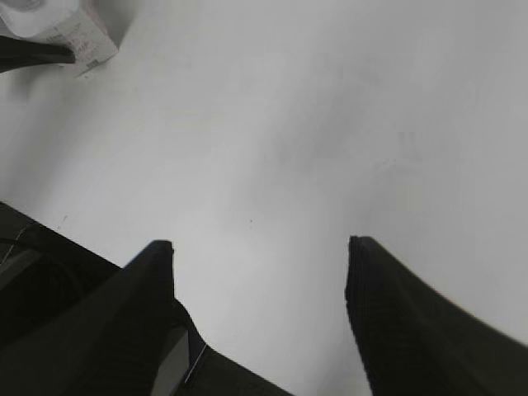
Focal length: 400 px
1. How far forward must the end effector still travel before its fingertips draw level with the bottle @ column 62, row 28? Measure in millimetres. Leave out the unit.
241
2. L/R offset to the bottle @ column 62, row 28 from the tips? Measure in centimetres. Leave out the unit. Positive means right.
-14.9
